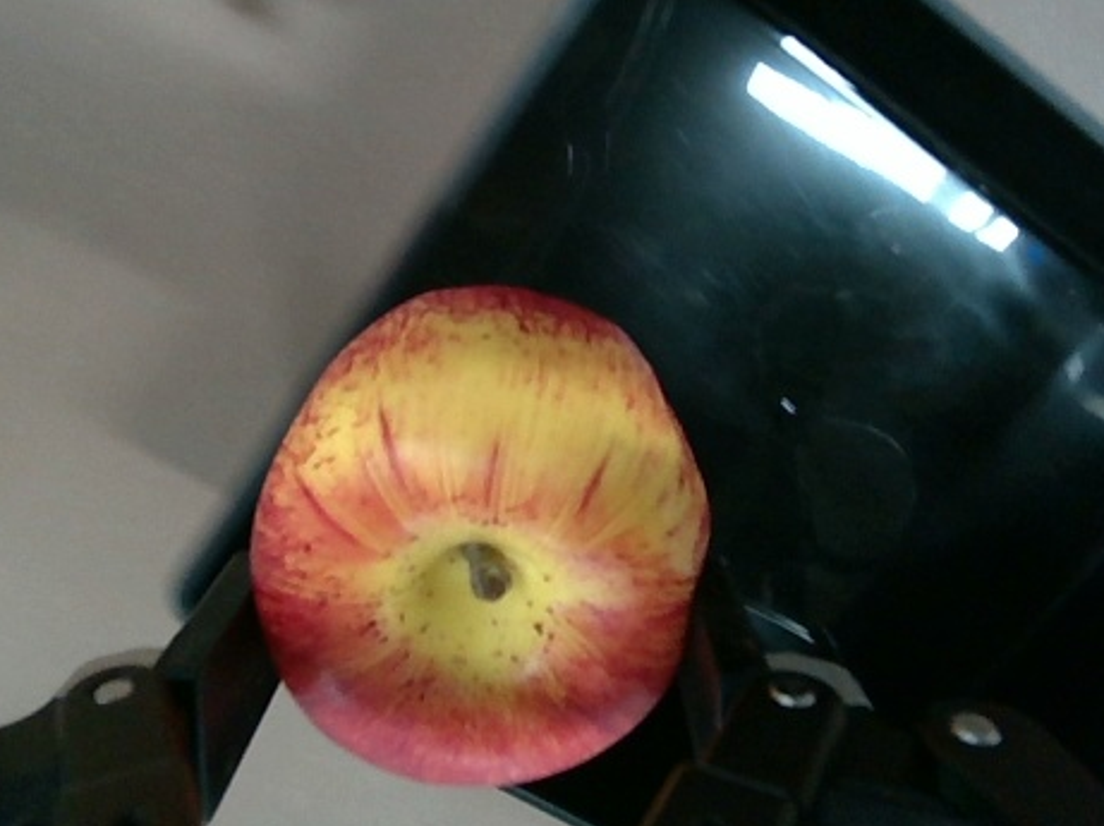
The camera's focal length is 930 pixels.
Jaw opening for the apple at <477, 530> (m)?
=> That'd be about 0.065 meters.
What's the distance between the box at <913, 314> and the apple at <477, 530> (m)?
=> ~0.255 meters
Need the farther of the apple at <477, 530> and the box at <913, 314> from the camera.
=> That's the box.
